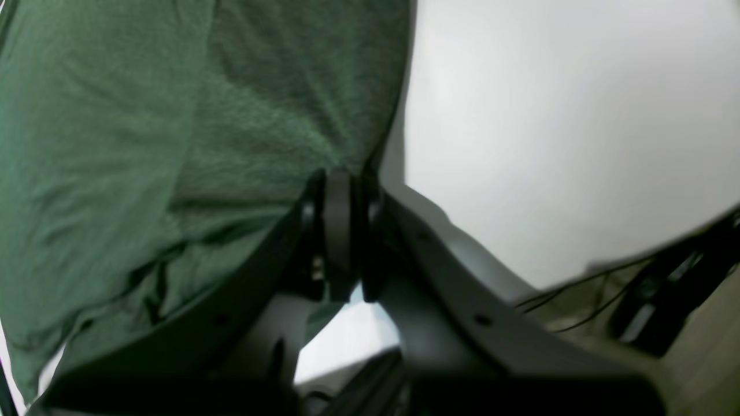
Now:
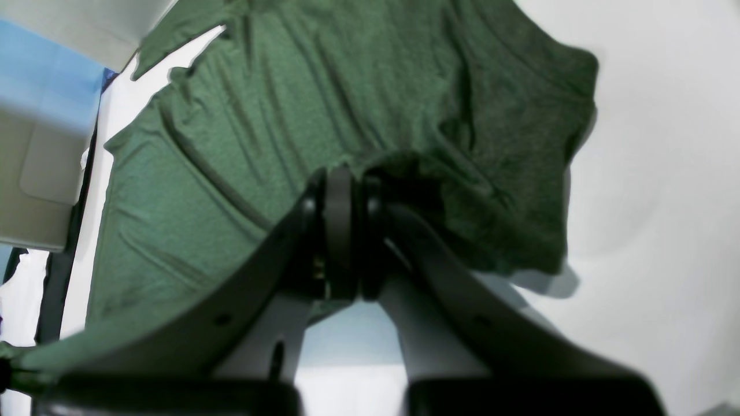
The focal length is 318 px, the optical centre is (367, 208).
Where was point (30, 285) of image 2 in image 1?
out of view
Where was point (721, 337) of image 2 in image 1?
[689, 17]
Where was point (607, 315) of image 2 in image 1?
[550, 52]
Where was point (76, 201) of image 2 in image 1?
out of view
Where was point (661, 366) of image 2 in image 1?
[621, 84]
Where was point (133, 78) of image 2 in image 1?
out of view
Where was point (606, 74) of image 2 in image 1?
out of view
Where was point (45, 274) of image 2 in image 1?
out of view
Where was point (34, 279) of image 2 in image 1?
out of view
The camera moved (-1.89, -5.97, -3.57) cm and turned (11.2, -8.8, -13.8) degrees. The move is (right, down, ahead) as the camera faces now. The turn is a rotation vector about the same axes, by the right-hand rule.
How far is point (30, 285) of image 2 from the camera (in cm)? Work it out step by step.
In image 1: out of view, so can't triangulate
Estimated depth: about 65.0 cm
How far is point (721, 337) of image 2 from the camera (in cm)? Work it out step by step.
In image 1: (689, 17)
Lens distortion: too large to triangulate
Estimated depth: about 11.3 cm
